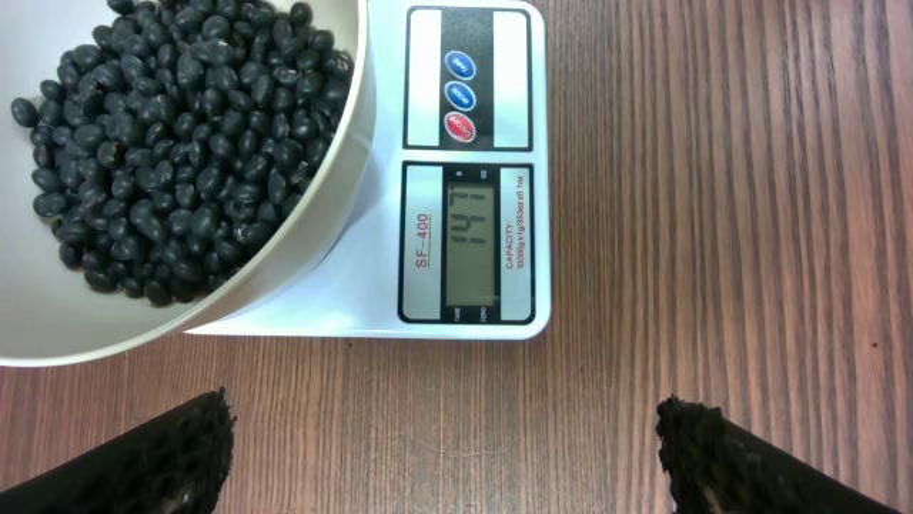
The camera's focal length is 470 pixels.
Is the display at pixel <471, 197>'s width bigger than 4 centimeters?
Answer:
nope
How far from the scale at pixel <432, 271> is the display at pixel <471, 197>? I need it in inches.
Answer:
1.4
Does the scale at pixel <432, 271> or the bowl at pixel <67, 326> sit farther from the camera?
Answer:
scale
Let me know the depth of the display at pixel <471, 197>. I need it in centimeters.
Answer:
19.6
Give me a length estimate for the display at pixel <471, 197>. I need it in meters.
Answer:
0.052
